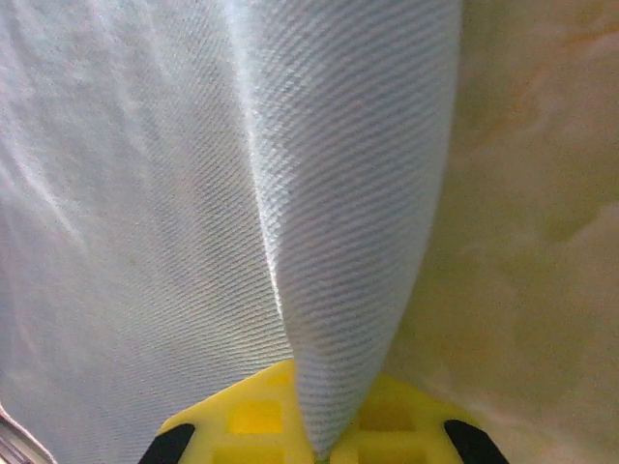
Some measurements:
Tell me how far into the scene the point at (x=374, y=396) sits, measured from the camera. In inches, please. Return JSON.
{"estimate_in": 2.8}
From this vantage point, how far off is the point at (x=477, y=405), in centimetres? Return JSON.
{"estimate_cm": 9.1}
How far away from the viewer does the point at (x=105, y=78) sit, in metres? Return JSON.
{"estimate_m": 0.123}
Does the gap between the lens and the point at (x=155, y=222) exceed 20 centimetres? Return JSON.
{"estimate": false}
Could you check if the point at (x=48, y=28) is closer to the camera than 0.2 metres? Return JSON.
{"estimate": true}
